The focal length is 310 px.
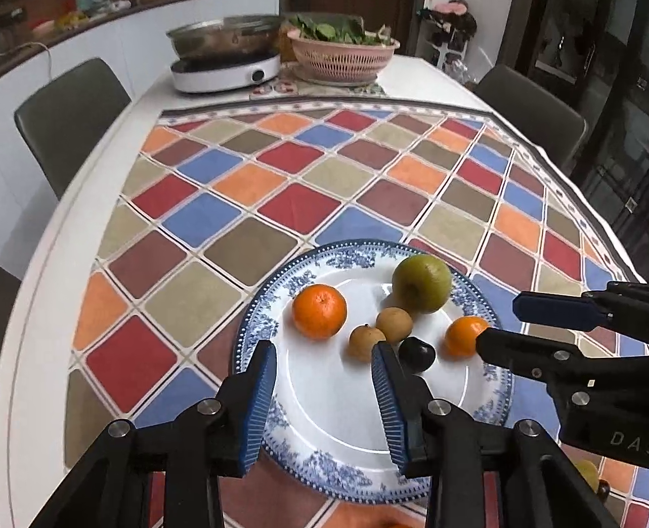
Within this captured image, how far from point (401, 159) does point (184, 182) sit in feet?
0.960

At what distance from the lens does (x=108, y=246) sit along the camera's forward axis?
281 millimetres

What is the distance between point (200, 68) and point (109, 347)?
1.808 ft

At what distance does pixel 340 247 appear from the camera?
280mm

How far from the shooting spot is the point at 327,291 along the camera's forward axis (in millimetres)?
224

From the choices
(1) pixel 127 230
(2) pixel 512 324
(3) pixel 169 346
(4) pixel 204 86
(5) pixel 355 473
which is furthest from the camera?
(4) pixel 204 86

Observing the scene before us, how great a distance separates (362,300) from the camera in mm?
257

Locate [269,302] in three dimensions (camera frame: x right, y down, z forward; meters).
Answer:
(-0.043, 0.031, 0.241)

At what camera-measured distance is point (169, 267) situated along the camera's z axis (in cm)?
27.0

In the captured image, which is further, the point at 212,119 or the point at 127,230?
the point at 212,119

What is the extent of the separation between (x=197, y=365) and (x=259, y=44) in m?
0.591

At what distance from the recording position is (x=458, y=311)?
25.1cm

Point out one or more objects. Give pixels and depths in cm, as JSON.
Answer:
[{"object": "green apple", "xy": [422, 282], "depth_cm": 22.6}, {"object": "pot", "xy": [228, 39], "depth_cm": 45.7}, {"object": "small orange", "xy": [464, 335], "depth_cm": 21.5}, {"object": "blue-and-white plate", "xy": [328, 463], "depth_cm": 16.9}, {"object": "dark plum", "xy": [417, 355], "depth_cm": 20.8}]

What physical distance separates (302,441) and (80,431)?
0.182m

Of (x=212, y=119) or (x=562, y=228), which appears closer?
(x=562, y=228)

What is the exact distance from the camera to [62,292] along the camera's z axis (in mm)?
239

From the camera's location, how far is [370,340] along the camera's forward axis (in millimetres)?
212

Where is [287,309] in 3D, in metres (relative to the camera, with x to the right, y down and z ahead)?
(-0.029, 0.035, 0.242)
